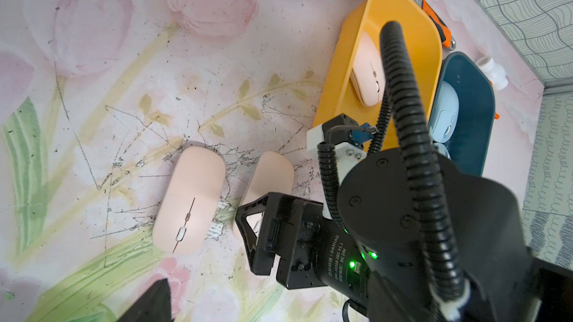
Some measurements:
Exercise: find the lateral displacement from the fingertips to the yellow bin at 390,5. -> right by 171 millimetres
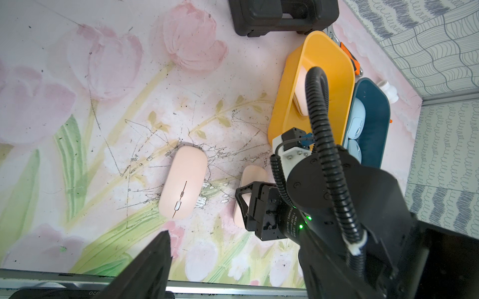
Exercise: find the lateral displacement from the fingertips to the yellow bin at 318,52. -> right by 180 millimetres
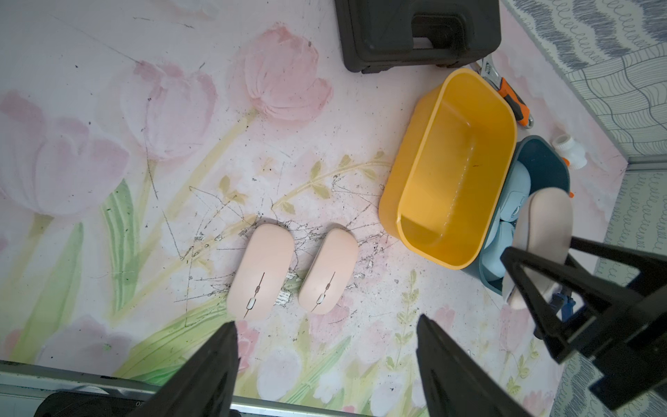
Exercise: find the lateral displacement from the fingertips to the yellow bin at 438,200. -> right by 183 millimetres
